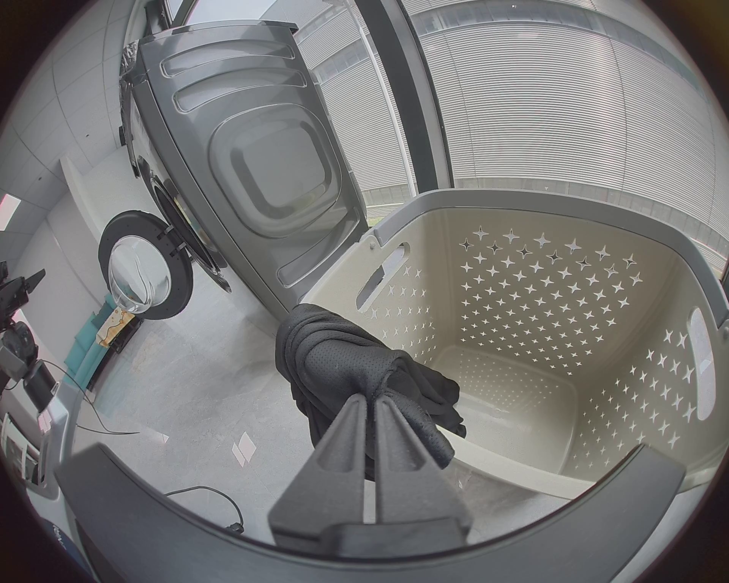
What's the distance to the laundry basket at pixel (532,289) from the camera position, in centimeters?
Somewhere near 23.4 centimetres.
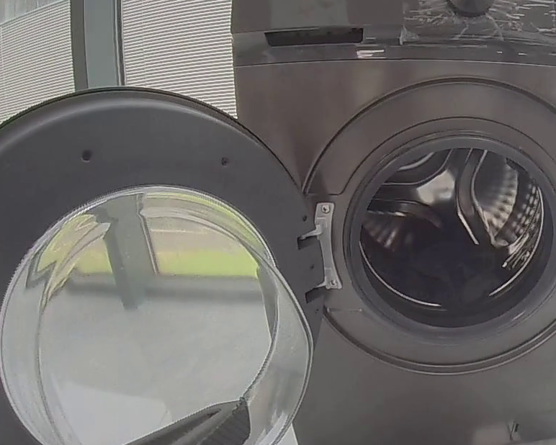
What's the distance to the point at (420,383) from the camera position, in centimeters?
Somewhere near 56.9 centimetres.
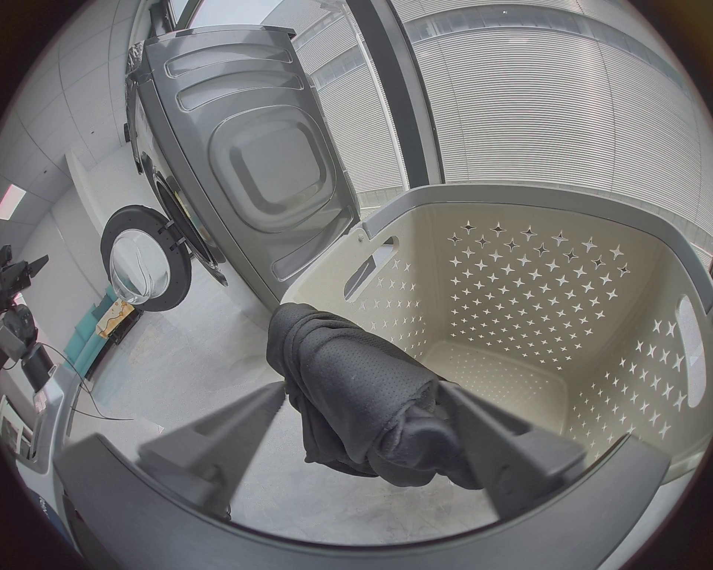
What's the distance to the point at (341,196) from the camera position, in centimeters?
Somewhere near 49.8 centimetres.
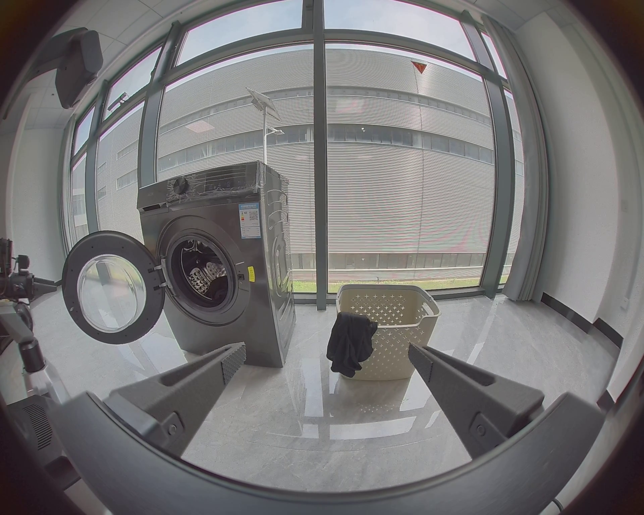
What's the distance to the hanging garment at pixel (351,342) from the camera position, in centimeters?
Somewhere near 52.6 centimetres.
